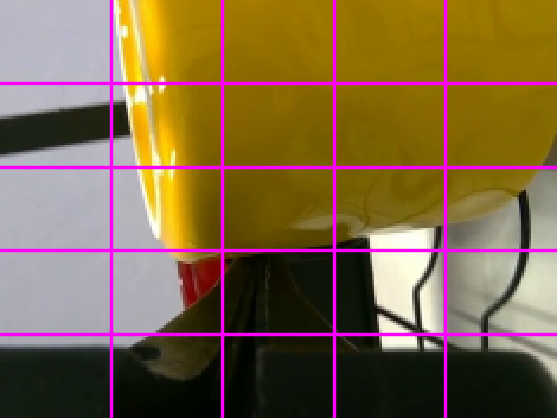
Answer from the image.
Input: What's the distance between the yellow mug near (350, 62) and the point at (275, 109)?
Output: Roughly 0.016 m.
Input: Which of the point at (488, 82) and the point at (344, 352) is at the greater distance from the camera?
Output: The point at (488, 82) is more distant.
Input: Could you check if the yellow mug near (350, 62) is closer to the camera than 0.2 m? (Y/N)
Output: Y
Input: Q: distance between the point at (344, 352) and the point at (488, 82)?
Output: 0.083 m or so.
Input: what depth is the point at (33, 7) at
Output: Its depth is about 0.556 m.
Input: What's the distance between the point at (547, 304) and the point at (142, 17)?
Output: It's about 0.142 m.
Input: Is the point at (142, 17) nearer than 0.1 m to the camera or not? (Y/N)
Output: Y
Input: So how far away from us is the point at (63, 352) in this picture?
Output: 0.034 m.
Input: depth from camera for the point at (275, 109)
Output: Depth: 0.090 m.
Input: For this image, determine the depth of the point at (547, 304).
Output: 0.157 m.
